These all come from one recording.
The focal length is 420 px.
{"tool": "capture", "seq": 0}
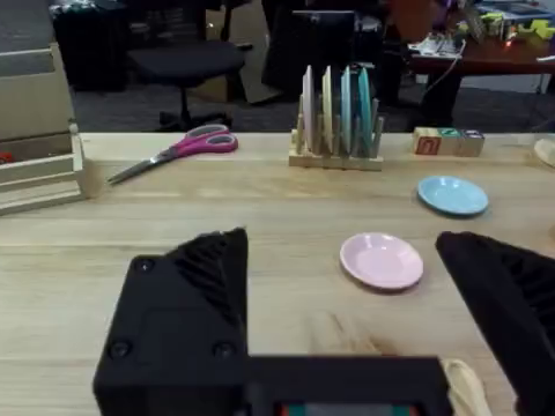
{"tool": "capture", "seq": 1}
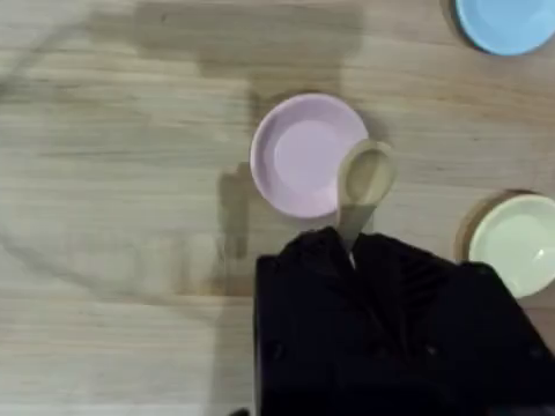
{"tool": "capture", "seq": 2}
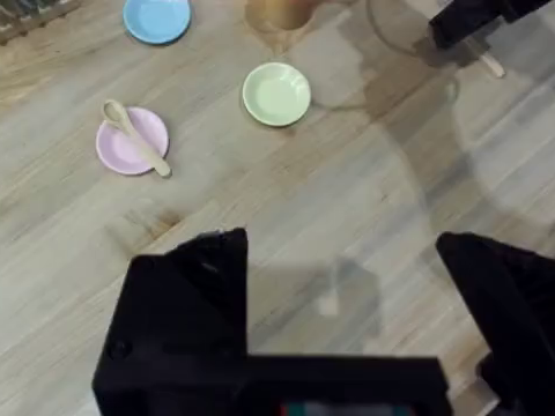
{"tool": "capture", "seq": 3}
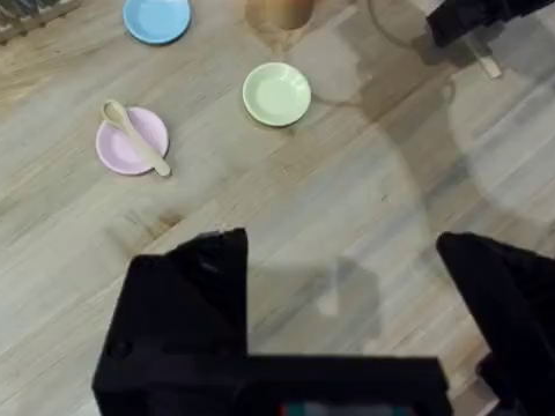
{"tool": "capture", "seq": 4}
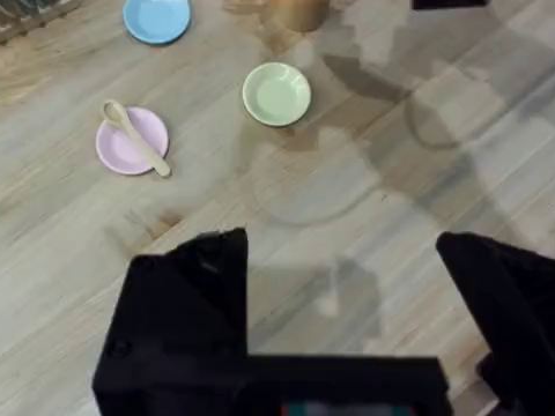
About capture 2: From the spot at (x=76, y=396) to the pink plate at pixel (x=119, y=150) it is 26.0 cm.
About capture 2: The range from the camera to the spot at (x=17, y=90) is 46.7 cm.
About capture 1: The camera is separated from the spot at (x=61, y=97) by 24.8 cm.
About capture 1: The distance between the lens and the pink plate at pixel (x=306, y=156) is 28.0 cm.
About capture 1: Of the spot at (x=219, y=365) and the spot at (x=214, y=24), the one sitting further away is the spot at (x=219, y=365).
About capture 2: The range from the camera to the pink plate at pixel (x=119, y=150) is 46.1 cm.
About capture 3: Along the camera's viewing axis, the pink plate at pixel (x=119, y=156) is 45.9 cm out.
